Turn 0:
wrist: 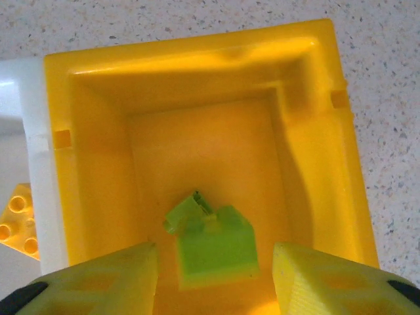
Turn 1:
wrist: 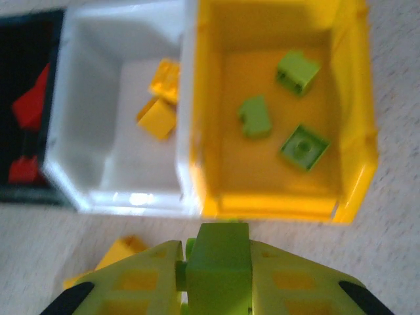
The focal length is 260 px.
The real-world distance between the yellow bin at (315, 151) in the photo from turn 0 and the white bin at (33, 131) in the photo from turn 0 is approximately 122 mm.
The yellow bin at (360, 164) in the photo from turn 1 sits 162 mm from the camera.
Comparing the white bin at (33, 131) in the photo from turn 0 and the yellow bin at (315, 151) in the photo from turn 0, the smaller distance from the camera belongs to the white bin.
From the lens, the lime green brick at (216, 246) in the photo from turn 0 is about 125 mm away.
